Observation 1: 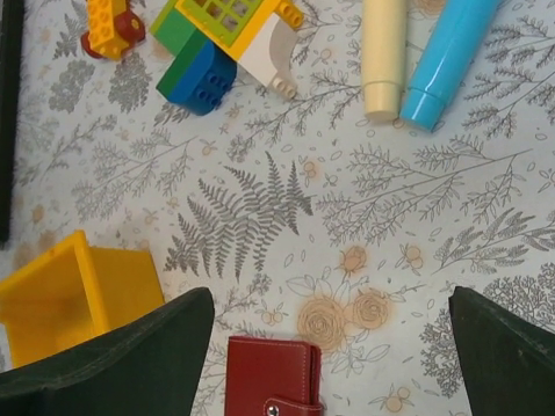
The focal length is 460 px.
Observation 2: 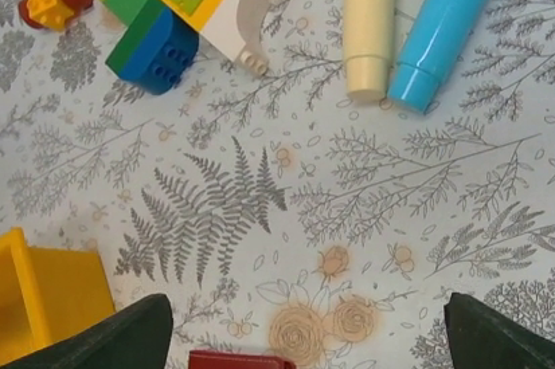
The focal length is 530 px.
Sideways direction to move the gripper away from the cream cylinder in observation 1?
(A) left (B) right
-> (A)
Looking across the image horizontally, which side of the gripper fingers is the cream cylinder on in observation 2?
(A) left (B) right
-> (B)
